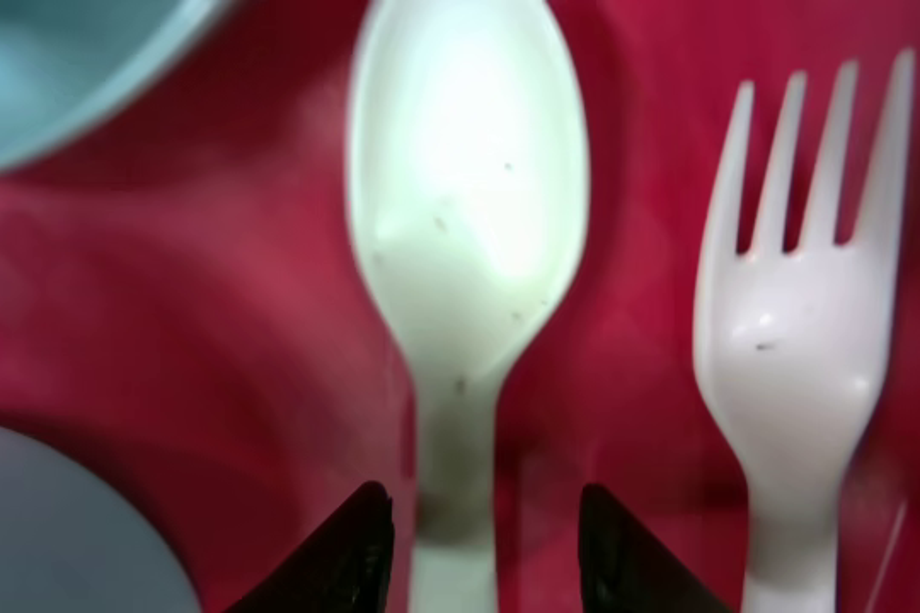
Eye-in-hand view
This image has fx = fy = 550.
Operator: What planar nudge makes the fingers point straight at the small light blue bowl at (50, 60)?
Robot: Left by 63 millimetres, then up by 70 millimetres.
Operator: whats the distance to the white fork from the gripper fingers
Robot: 58 millimetres.
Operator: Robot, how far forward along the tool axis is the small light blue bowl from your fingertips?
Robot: 15 millimetres.
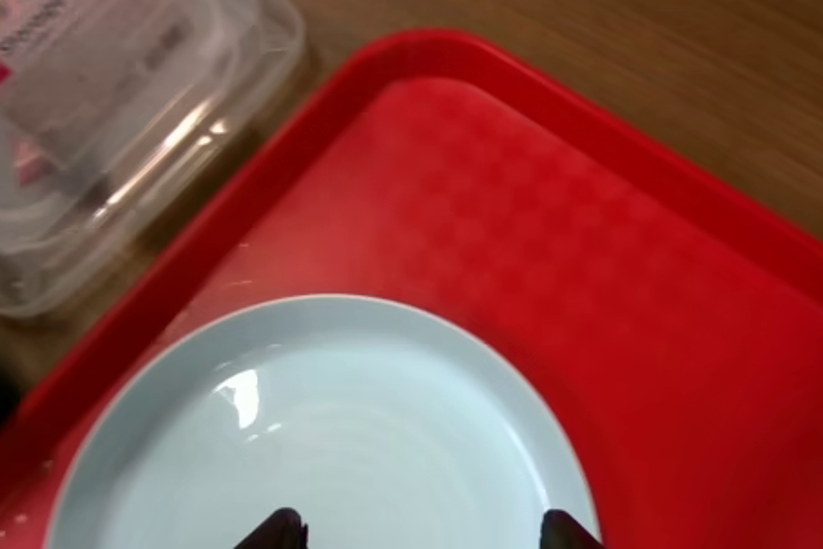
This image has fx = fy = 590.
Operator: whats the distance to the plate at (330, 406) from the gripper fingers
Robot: 135 millimetres.
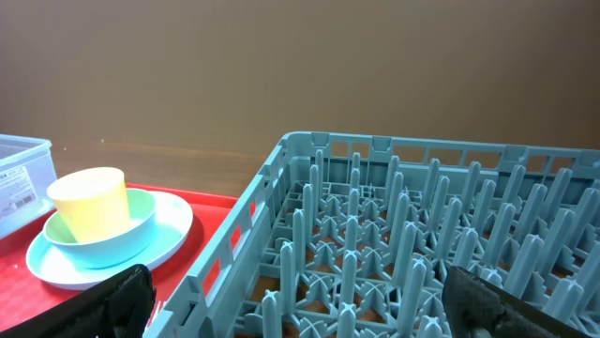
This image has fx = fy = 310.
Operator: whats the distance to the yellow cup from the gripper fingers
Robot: 324 millimetres.
